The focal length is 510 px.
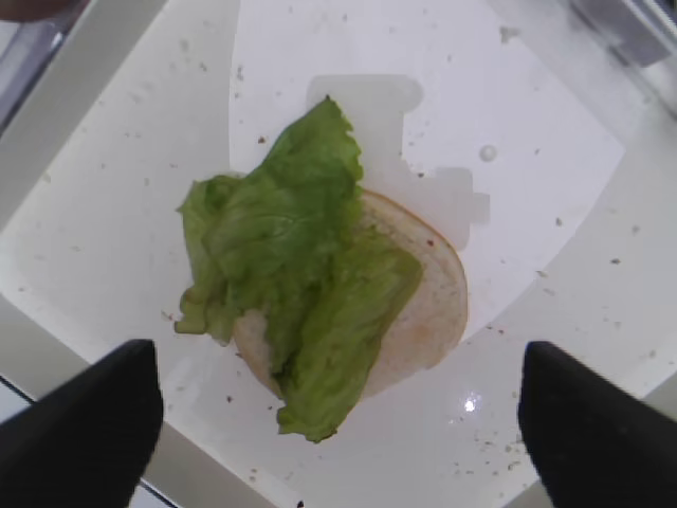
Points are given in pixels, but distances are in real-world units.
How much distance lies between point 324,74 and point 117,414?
0.422 ft

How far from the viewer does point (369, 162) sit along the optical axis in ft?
0.622

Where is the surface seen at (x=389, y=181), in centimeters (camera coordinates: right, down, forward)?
(1.8, -2.1, 19.1)

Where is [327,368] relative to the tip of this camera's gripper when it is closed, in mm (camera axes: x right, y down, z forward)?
(-5, 10, 52)

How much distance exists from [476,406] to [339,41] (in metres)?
0.154

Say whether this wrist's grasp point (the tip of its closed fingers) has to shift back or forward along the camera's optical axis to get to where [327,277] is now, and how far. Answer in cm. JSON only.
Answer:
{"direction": "forward", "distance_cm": 5.3}

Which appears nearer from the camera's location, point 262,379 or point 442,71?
point 442,71

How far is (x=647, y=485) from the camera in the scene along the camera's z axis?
74 mm

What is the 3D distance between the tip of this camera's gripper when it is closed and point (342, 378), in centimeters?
5.9

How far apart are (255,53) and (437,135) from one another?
2.77 inches

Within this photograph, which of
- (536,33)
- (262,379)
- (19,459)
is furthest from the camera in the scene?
(262,379)

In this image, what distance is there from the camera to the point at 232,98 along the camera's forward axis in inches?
7.33

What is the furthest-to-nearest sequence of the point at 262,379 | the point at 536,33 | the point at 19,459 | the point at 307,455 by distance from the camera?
the point at 307,455 → the point at 262,379 → the point at 536,33 → the point at 19,459

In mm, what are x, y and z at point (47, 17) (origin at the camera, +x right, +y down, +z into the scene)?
(-92, -69, 163)

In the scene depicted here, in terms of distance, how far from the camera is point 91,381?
0.313 ft

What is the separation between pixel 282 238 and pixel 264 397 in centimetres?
8.4

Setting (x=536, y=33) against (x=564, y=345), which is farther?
(x=564, y=345)

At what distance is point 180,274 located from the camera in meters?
0.206

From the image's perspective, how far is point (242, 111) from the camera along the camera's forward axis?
187 mm

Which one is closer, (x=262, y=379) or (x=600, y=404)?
(x=600, y=404)

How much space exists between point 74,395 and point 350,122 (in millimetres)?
128

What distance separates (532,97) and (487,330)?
0.090 meters

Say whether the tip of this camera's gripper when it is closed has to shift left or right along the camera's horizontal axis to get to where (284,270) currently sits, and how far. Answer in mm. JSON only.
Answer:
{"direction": "left", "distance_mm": 19}

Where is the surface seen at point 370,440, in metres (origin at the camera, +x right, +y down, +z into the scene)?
(0.013, 0.087, 0.223)

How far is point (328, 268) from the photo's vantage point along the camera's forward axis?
17.2 centimetres

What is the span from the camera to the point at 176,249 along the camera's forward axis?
0.666 ft

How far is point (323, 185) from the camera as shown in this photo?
0.171m
